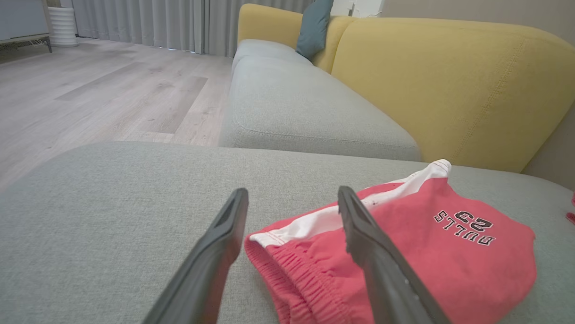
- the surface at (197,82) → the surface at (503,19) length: 1981 millimetres
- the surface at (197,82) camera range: 2021 millimetres
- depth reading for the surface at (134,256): 186 millimetres
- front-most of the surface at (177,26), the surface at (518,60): the surface at (518,60)
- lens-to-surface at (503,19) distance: 796 millimetres
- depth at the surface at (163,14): 3036 millimetres
